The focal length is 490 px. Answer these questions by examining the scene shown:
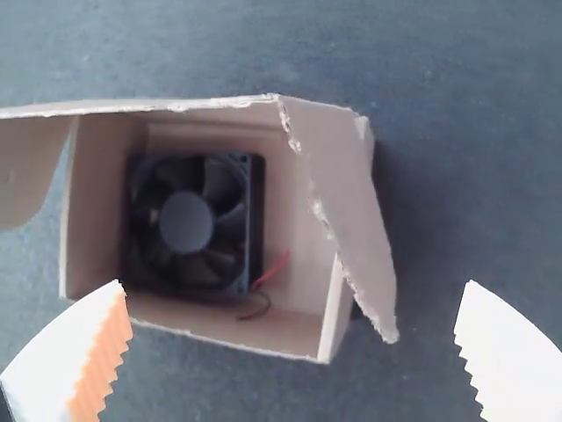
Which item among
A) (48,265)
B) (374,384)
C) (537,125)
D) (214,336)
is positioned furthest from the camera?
(48,265)

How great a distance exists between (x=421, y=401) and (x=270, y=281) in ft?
0.457

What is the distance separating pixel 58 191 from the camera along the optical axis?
15.00 inches

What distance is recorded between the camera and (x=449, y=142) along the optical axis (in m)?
0.303

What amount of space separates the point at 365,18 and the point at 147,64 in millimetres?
174

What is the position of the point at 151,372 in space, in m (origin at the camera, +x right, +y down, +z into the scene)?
(-0.111, 0.123, 0.364)

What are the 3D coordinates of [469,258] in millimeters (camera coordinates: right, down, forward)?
(121, 25, 302)

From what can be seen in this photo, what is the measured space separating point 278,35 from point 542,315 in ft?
0.904

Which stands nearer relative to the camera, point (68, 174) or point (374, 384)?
point (68, 174)

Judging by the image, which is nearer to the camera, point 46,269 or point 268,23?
point 268,23

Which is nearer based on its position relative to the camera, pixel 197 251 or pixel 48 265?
pixel 197 251

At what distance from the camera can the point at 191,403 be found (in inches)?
14.03

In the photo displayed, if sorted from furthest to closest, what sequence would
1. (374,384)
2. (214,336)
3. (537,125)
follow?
(374,384)
(537,125)
(214,336)

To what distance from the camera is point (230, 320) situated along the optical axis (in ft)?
0.954

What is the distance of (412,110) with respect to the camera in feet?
1.011

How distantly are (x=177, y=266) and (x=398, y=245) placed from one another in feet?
0.497

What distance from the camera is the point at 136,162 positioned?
34.0 centimetres

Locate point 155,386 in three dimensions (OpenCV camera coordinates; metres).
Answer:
(-0.108, 0.135, 0.364)

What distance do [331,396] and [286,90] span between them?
220 millimetres

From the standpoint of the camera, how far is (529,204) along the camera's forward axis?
0.953 feet

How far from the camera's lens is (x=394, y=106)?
311 millimetres

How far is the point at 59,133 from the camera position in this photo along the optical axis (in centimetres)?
26.6

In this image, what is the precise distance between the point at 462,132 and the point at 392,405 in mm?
197
